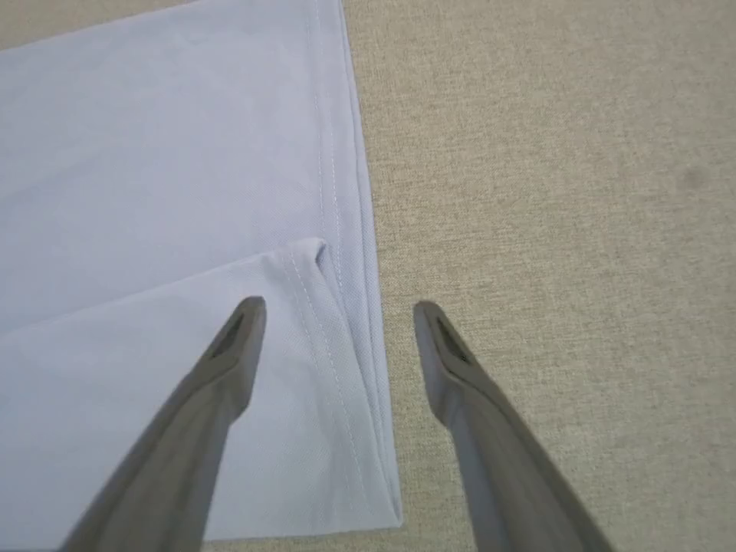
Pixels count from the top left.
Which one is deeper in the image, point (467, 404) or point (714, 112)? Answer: point (714, 112)
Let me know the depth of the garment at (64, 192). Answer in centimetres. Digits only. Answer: 18.2
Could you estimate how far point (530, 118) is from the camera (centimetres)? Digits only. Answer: 18.6
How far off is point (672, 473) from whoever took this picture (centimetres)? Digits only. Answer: 14.8
